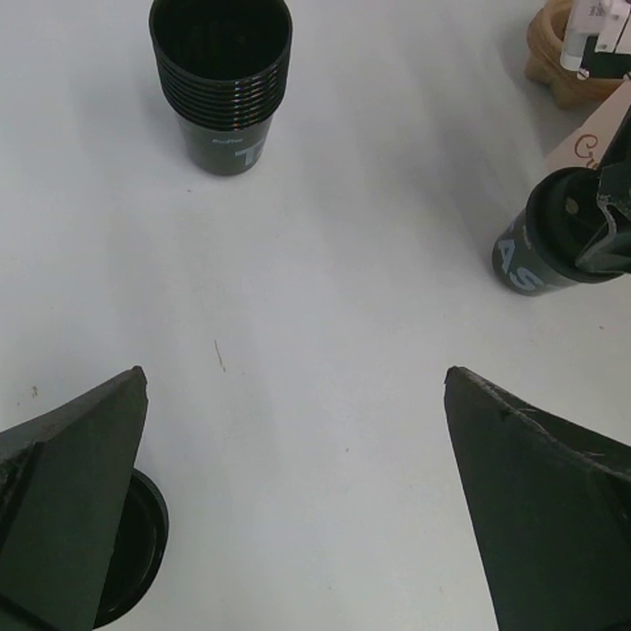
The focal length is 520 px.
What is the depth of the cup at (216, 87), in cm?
34.2
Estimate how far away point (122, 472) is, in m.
0.13
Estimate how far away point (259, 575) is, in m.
0.37
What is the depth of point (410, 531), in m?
0.39
